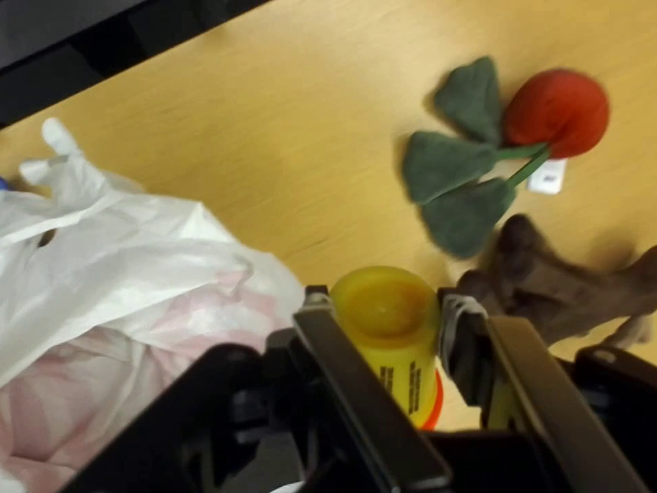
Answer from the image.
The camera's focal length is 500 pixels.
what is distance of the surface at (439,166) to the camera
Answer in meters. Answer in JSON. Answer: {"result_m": 0.464}
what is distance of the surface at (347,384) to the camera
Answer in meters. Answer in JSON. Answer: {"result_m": 0.098}
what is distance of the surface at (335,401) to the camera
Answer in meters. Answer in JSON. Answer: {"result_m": 0.093}
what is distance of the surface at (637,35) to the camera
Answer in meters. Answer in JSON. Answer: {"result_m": 0.484}
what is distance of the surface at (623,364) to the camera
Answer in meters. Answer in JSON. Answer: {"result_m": 0.122}
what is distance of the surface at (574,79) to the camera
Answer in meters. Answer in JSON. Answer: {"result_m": 0.438}
